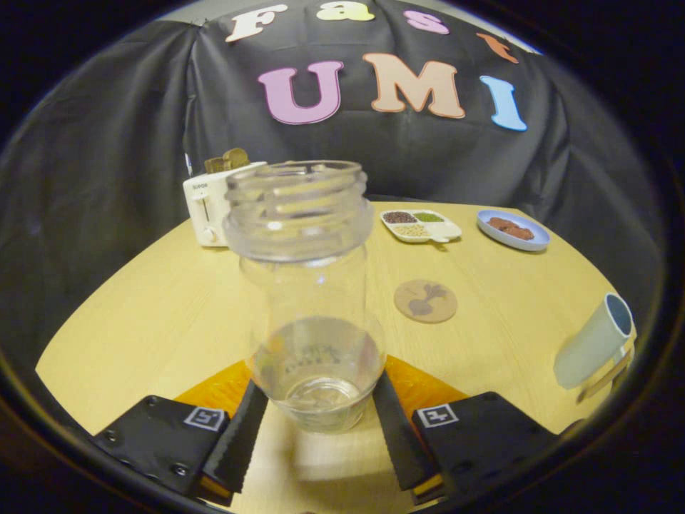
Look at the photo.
> does the bench at <148, 321> sit further than 50 centimetres away from the lens
Nope
> How far back from the lens is the point at <208, 116> in cm? Roughly is fine. Spell it out.
Fifty-six centimetres
> What depth does the camera see the point at <220, 340> at in cm? Roughly is fine. Spell it out.
Twenty-two centimetres
